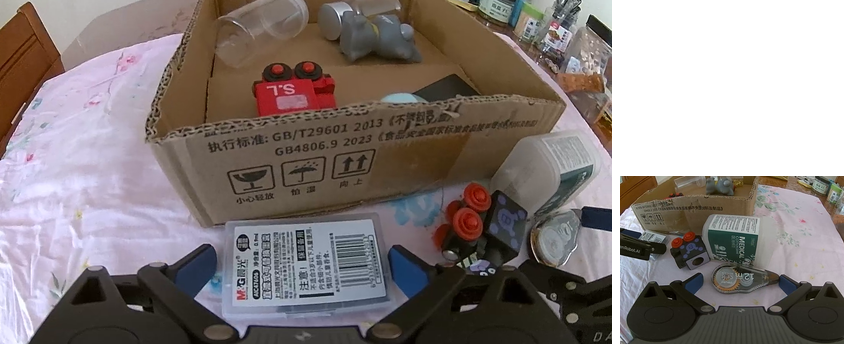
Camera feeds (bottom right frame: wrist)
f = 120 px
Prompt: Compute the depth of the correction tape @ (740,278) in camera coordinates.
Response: I'd say 14.0 cm.

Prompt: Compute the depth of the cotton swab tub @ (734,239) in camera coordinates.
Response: I'd say 12.2 cm.

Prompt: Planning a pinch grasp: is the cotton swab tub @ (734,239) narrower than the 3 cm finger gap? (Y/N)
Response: N

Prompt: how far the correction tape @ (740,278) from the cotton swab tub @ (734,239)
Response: It comes to 5.0 cm.

